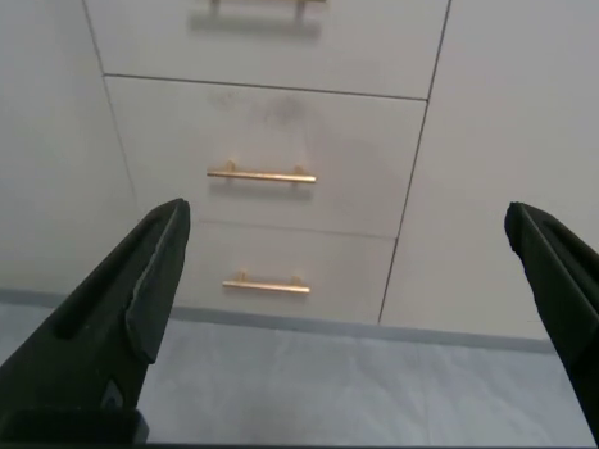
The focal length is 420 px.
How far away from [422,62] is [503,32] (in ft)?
0.289

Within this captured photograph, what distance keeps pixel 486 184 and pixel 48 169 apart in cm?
62.8

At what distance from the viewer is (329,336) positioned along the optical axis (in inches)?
32.99

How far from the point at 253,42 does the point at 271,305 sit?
1.641 ft

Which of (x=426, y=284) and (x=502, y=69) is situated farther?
(x=426, y=284)

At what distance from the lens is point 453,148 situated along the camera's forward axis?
540 millimetres

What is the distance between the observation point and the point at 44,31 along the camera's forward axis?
0.483m

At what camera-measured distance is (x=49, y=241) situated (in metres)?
0.738

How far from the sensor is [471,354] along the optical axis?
797mm

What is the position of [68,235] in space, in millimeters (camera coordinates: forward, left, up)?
(720, 386, -18)

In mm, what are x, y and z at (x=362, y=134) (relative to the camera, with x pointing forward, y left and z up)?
(537, -81, 116)

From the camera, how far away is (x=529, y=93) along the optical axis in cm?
47.9

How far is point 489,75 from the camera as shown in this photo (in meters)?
0.470

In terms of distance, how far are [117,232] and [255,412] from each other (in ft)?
1.275

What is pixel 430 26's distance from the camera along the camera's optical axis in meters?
0.441

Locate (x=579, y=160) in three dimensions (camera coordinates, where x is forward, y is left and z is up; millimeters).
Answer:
(533, -370, 84)

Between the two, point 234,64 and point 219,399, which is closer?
point 234,64

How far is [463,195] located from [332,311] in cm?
34.7

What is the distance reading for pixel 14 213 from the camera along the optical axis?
699mm

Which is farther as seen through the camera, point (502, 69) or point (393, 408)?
point (393, 408)

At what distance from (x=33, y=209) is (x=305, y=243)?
43.7 cm
